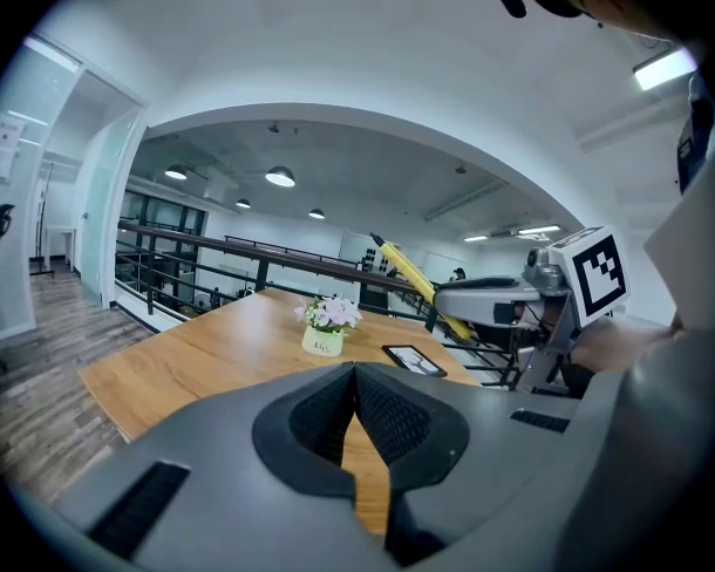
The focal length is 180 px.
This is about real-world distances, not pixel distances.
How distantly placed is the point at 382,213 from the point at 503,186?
348.5 cm

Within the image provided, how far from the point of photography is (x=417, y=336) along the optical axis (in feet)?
2.879

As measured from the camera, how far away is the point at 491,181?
2932mm

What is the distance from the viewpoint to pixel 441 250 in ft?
19.243

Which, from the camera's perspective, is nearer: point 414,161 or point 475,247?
point 414,161

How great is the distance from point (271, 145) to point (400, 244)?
15.345 ft

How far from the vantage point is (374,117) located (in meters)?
1.026

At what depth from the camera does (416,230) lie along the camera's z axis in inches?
222.43

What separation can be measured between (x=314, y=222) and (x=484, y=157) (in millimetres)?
5365

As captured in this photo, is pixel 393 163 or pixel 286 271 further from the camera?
pixel 286 271

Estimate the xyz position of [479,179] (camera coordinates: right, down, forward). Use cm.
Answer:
(269.6, -229.5, 307.3)

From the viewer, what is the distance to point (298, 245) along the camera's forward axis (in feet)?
19.413

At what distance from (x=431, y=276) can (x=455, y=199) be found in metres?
2.775

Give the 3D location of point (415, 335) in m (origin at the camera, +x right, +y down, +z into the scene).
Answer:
(0.303, 0.261, 0.887)

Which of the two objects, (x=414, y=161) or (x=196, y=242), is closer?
(x=196, y=242)

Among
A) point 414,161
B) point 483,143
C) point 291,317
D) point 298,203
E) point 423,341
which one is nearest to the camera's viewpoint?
point 291,317

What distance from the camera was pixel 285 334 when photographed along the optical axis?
56.8cm

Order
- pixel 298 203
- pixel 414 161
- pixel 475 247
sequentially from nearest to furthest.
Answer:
pixel 414 161 → pixel 298 203 → pixel 475 247

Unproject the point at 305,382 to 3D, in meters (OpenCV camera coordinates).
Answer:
(-0.026, 0.048, 0.080)

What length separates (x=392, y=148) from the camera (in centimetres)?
286.3

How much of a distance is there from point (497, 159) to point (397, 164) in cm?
281.4

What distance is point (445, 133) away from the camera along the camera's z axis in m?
1.011

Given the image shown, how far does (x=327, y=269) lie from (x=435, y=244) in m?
5.651
